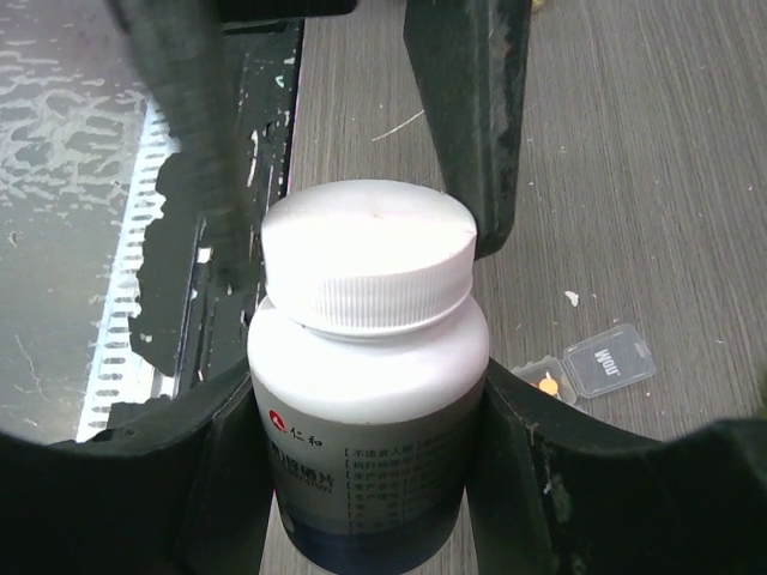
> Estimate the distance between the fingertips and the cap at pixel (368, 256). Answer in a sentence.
The straight-line distance between the gripper tips and the cap at pixel (368, 256) is 7.4 cm.
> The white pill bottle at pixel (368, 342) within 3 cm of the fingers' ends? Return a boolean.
False
